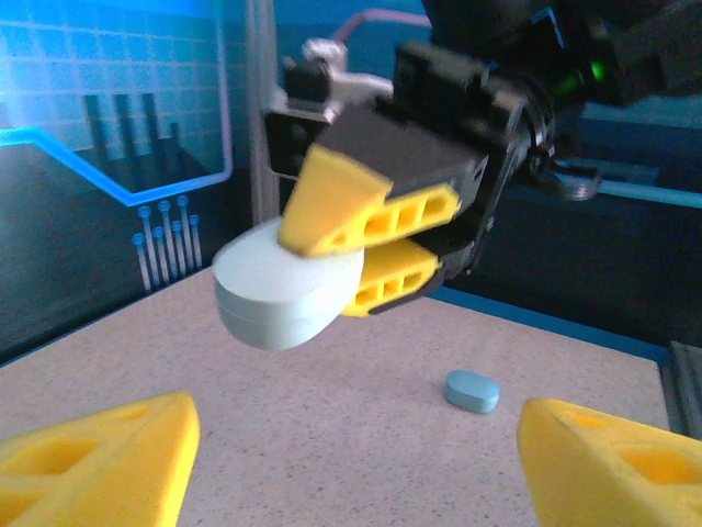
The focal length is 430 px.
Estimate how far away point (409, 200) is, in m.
0.144
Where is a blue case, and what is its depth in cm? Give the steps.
Position in the image: (472, 390)
Opposite edges: (444, 382), (498, 401)
Span in the image = sqrt((498 - 444)^2 + (401 - 382)^2) = 57 px
Actual span: about 6.0 cm
Distance from the camera = focal length * actual span / span in the image = 430 * 6.0 / 57 = 45.3 cm
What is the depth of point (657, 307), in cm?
60.2
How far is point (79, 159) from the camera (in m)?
0.555
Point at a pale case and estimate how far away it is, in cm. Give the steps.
Position in the image: (280, 291)
Opposite edges: (213, 263), (341, 310)
Span in the image = sqrt((341 - 213)^2 + (310 - 263)^2) = 136 px
Actual span: about 4.4 cm
Distance from the camera = focal length * actual span / span in the image = 430 * 4.4 / 136 = 13.9 cm
